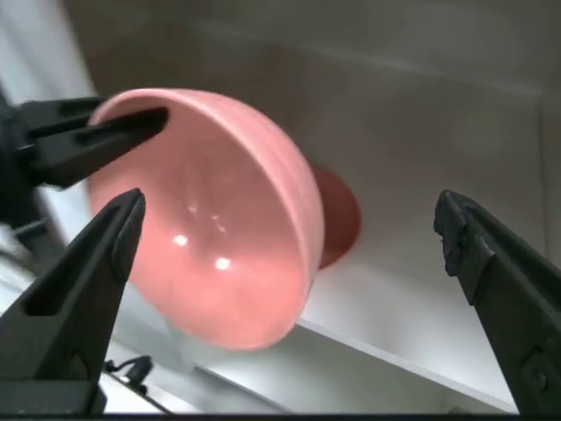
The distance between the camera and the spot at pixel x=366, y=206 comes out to 38.0 cm.
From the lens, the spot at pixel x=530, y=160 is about 40.9 cm away.
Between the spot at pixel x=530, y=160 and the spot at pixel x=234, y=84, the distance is 36.9 cm.
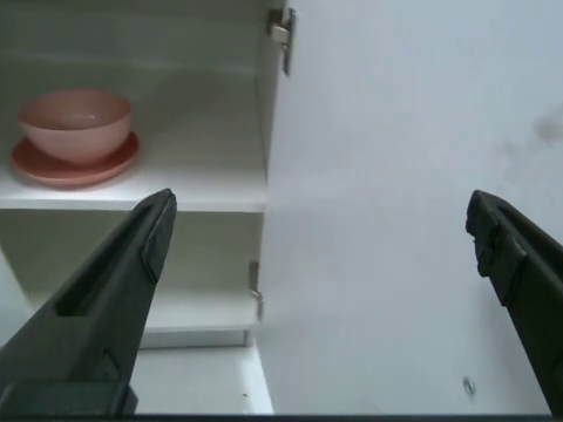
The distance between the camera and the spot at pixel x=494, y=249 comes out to 10.3 cm.
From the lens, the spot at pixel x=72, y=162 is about 52.2 cm away.
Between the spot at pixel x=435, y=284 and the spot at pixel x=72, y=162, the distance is 49.9 cm.
